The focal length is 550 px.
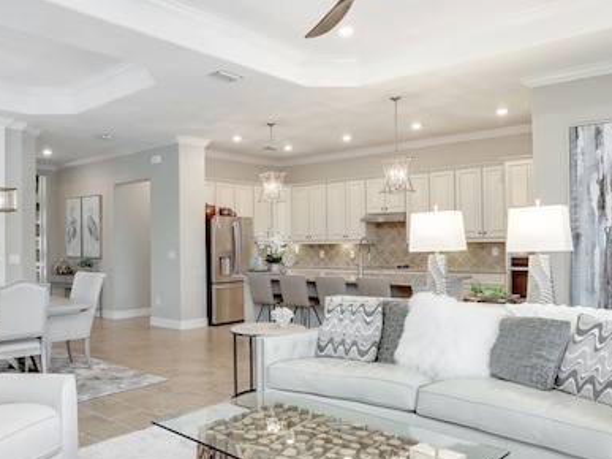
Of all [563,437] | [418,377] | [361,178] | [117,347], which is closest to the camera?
[563,437]

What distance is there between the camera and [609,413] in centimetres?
259

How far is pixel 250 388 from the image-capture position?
4.47 meters

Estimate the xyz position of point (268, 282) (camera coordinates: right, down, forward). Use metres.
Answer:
(-0.45, 0.60, 6.22)

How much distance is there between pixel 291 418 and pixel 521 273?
5649mm

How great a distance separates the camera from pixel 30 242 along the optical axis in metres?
6.55

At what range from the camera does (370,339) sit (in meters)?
3.63

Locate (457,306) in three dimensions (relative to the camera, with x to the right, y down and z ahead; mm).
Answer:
(898, 465, 3437)

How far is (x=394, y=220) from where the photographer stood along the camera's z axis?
27.8ft

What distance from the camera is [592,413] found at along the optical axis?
2.58m

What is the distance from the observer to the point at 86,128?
683 cm

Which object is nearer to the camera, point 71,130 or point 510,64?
point 510,64

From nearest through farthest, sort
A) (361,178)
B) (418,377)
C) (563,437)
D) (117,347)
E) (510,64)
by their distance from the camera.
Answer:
1. (563,437)
2. (418,377)
3. (510,64)
4. (117,347)
5. (361,178)

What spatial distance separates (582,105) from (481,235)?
2.82 m

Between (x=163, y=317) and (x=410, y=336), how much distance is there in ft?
17.5

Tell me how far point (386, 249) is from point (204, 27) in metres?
5.41

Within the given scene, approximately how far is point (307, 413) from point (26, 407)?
1.29m

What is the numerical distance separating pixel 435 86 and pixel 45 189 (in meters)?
7.27

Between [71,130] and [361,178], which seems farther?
[361,178]

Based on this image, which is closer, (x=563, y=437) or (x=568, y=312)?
(x=563, y=437)

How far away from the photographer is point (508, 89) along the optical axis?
5.84 metres

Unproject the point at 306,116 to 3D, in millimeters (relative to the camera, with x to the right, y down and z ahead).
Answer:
(-23, -1346, 6644)

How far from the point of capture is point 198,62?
4.54 meters
